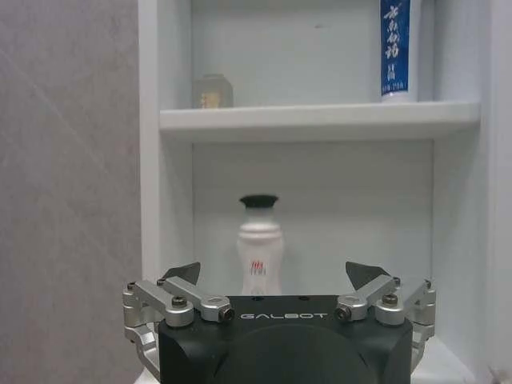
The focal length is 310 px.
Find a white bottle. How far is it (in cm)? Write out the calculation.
Position in the image: (260, 244)
Endpoints: (238, 245), (282, 245)
Apparent span = 282 - 238 = 44 px
Actual span ≈ 4.1 cm
Distance from the camera = focal length * actual span / apparent span = 310 * 4.1 / 44 = 28.9 cm
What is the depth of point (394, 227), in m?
0.335
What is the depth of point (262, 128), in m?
0.267
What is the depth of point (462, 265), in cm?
26.4
